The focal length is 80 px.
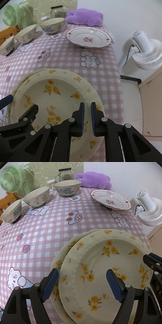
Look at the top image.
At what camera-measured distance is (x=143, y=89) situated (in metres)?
0.889

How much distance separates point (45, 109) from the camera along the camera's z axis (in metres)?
0.135

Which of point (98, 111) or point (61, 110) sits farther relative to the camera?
point (61, 110)

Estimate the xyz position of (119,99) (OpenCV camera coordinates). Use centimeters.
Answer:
(9.9, 4.8, 17.5)

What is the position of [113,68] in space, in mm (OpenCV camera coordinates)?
(101, -38, 221)

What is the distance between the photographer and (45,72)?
0.144 m

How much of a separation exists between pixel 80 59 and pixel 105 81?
0.099 m

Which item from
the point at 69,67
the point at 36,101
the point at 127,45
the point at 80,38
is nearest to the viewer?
the point at 36,101

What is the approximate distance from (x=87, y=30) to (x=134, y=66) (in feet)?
2.591

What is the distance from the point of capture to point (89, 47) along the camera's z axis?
0.711 feet

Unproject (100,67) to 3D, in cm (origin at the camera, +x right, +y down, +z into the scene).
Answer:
(5.7, -4.0, 22.1)

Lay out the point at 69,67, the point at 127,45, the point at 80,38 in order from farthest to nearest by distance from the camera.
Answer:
the point at 127,45
the point at 80,38
the point at 69,67

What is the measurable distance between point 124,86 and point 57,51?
1055mm

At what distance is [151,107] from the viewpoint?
0.655m

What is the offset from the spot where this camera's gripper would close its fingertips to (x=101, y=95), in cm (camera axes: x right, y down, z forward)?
(3.8, -1.0, 5.4)

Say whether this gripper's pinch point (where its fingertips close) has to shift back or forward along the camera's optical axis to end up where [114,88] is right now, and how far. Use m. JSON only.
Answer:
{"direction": "forward", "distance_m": 0.063}

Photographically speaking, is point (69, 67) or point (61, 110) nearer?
point (61, 110)

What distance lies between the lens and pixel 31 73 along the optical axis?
0.158m

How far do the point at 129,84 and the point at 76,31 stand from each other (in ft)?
3.554

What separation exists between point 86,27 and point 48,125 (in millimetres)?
379

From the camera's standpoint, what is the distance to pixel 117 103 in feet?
0.559

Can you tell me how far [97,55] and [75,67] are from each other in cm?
8.8

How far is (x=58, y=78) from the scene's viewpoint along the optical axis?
129mm

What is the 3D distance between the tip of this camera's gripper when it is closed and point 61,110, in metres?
0.049

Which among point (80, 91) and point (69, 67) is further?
point (69, 67)

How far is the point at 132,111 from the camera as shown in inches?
32.63

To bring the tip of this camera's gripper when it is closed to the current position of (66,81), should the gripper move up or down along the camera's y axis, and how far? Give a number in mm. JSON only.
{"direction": "up", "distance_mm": 44}
